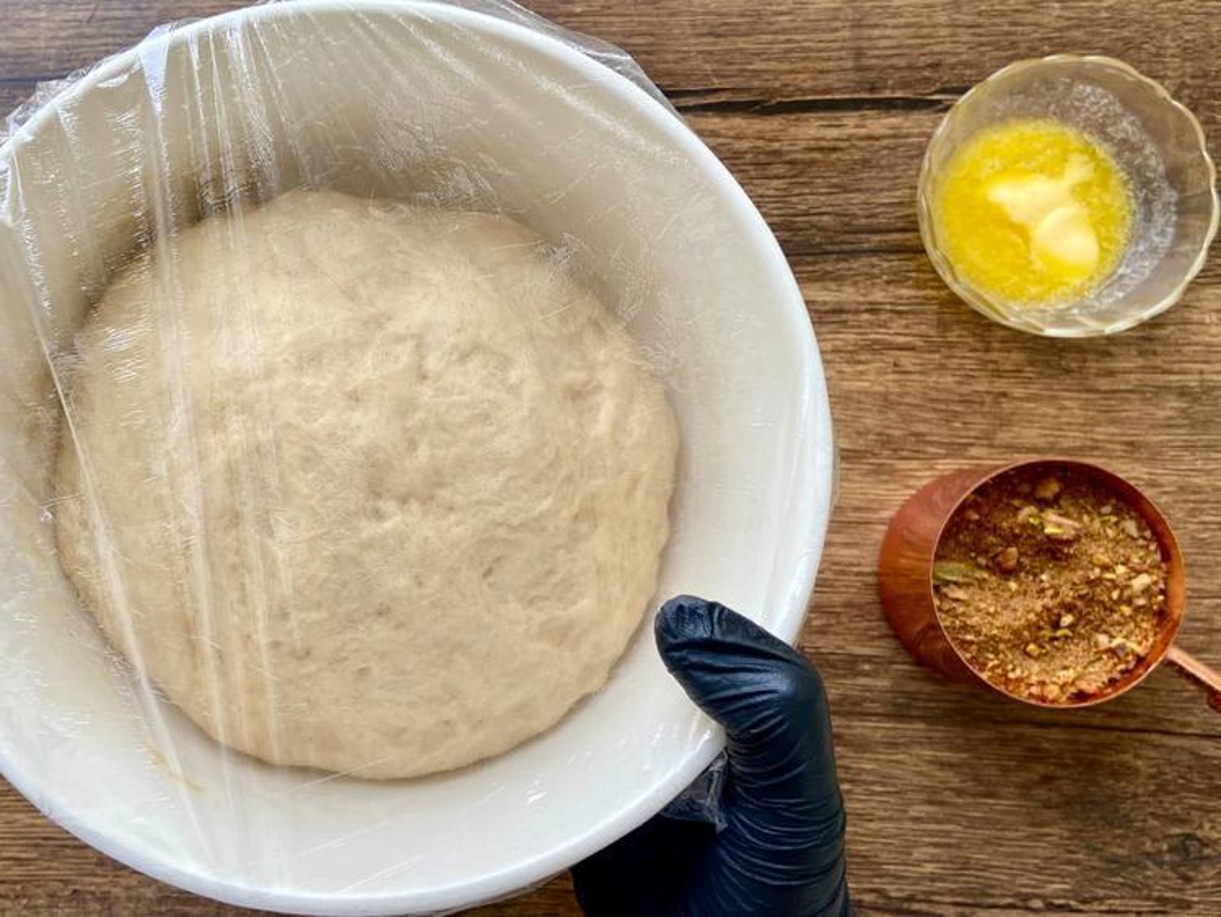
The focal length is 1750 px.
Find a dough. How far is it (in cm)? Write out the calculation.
Location: (363, 484)
Opposite edges: (75, 386), (656, 577)
Span in the image = sqrt((656 - 75)^2 + (577 - 386)^2) = 612 px
True span: about 17.3 cm
Distance from the camera = focal length * true span / span in the image = 1750 * 17.3 / 612 = 49.5 cm
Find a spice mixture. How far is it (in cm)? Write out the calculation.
Location: (1049, 583)
Opposite edges: (972, 494), (1124, 673)
Span in the image = sqrt((1124 - 972)^2 + (673 - 494)^2) = 235 px
True span: about 7.5 cm
Distance from the camera = focal length * true span / span in the image = 1750 * 7.5 / 235 = 55.9 cm
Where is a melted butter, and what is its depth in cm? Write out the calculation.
Location: (1034, 212)
Opposite edges: (940, 197), (1129, 228)
Span in the image = sqrt((1129 - 940)^2 + (228 - 197)^2) = 192 px
True span: about 6.3 cm
Distance from the camera = focal length * true span / span in the image = 1750 * 6.3 / 192 = 57.4 cm
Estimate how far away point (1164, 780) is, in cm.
58.6
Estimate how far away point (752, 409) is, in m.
0.503
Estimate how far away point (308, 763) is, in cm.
50.8
